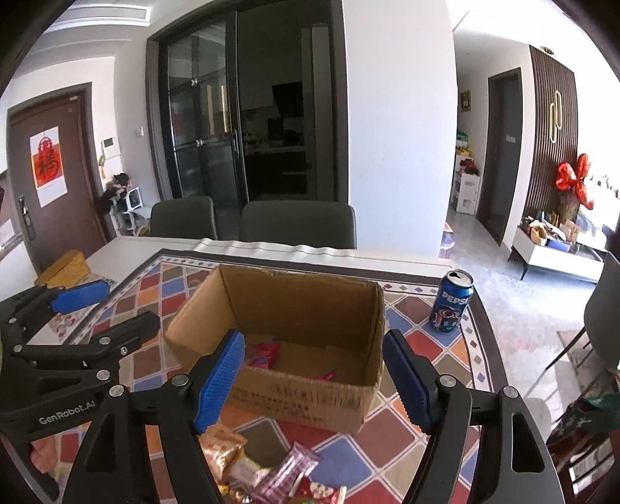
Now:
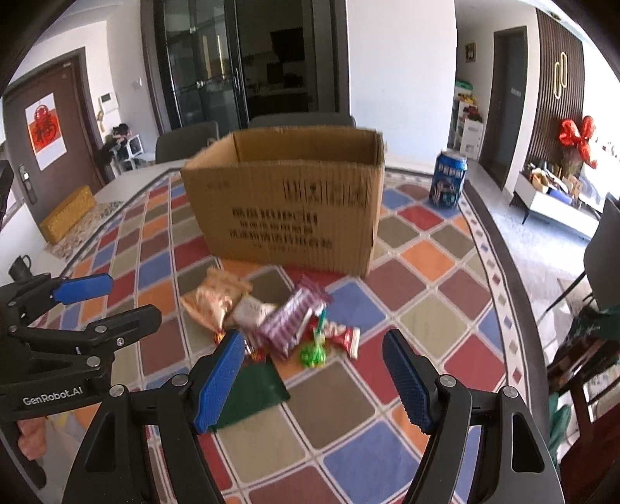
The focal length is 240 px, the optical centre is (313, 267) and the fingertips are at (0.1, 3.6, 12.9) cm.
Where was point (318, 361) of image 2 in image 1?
out of view
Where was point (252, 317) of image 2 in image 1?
[248, 479]
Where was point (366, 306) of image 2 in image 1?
[354, 463]
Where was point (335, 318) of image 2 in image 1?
[324, 479]
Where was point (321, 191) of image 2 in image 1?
[312, 397]
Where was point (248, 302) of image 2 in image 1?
[244, 465]
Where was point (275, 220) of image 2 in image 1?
[266, 400]
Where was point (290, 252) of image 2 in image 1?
[283, 415]
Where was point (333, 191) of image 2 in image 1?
[324, 398]
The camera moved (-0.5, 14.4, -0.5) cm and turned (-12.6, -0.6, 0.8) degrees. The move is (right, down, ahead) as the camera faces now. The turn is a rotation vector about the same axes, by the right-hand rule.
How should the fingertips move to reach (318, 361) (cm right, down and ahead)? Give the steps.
Same point in image 1: out of view, so can't triangulate
Depth by eye ≈ 21.1 cm
Right of the camera ≈ 0.5 cm
Down from the camera ≈ 8.7 cm
Offset = (right, down, depth) - fingertips = (0.5, 8.7, 21.1) - (0.1, 3.6, 12.9) = (0.4, 5.1, 8.2) cm
Is that point where the fingertips would close? no
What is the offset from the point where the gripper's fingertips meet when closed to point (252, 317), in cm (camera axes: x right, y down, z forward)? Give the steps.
Same point in image 1: (248, 479)
Lens distortion: too large to triangulate
Depth by eye ≈ 23.7 cm
Right of the camera ≈ -6.3 cm
Down from the camera ≈ 5.1 cm
Offset = (right, down, depth) - fingertips = (-6.3, 5.1, 23.7) - (0.1, 3.6, 12.9) = (-6.4, 1.5, 10.8) cm
Is that point where the fingertips would close? no
